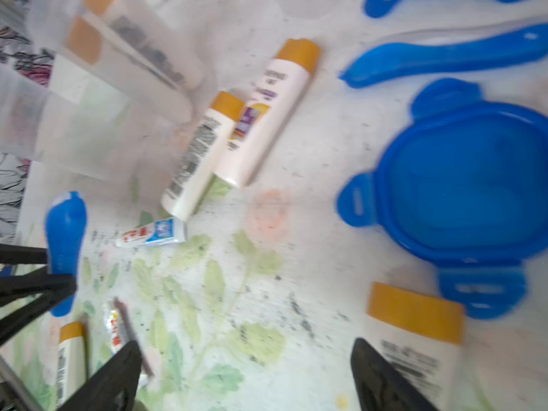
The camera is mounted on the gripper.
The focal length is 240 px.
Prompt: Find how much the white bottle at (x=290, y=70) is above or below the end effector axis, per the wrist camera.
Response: A correction of 97 millimeters up.

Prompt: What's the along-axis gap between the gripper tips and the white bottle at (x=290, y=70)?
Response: Still 151 millimeters.

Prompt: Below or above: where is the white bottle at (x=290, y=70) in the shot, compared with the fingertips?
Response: The white bottle at (x=290, y=70) appears above the fingertips in the shot.

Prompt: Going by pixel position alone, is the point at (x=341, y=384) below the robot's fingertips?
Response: Yes.

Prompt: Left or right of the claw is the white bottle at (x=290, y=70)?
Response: Should be right.

